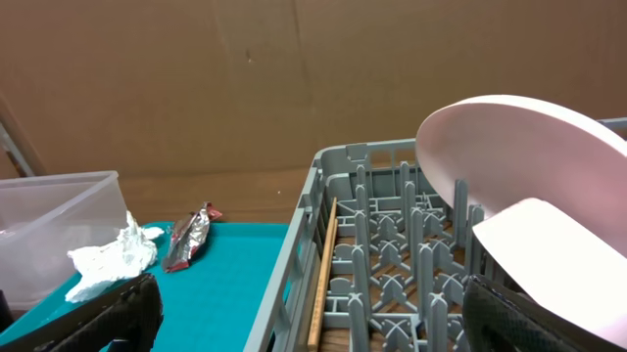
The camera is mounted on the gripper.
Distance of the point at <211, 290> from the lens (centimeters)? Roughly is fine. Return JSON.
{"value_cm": 36}
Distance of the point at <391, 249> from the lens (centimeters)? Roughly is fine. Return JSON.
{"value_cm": 34}
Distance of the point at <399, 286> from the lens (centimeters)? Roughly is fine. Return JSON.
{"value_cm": 29}
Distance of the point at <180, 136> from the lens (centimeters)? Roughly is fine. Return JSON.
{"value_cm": 68}
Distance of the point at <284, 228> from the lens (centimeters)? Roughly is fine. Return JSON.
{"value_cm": 43}
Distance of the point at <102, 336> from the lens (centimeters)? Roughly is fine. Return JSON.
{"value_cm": 7}
